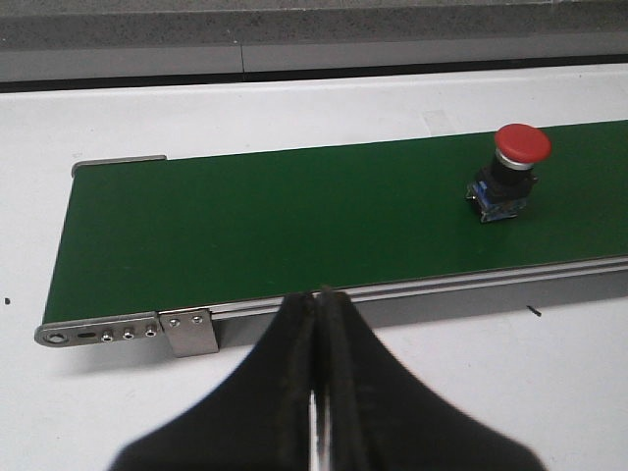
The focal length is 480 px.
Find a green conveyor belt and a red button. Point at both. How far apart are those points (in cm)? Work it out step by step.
Green conveyor belt: pixel (164, 235), depth ~ 36.8 cm
Red button: pixel (522, 142), depth ~ 34.6 cm
Gap across the image ~ 27.1 cm
Depth gap = 36.8 - 34.6 = 2.2 cm
Total distance = sqrt(gap across the image**2 + depth gap**2) = sqrt(27.1**2 + 2.2**2) = 27.2 cm
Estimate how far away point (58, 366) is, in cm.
37.0
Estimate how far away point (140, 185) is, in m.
0.399
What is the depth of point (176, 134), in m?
0.539
